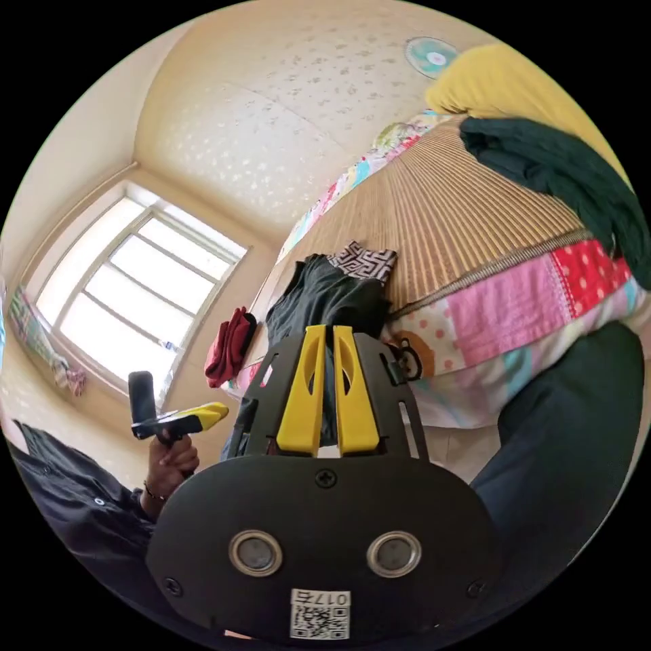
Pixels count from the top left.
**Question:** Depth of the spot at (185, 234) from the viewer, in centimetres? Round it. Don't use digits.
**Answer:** One hundred seventy centimetres.

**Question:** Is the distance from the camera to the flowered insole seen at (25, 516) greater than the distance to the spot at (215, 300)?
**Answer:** Flowered insole not visible.

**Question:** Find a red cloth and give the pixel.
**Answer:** (230, 342)

